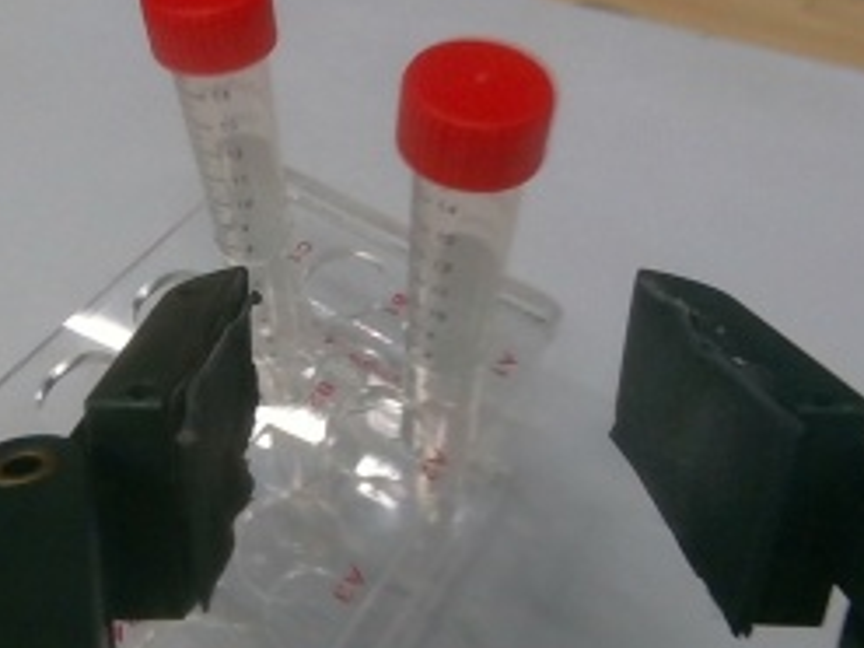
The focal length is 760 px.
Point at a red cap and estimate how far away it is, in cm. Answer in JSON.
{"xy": [473, 89], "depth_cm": 9.9}
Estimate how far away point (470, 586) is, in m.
0.184
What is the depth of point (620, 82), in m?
0.300
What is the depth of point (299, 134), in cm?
28.7
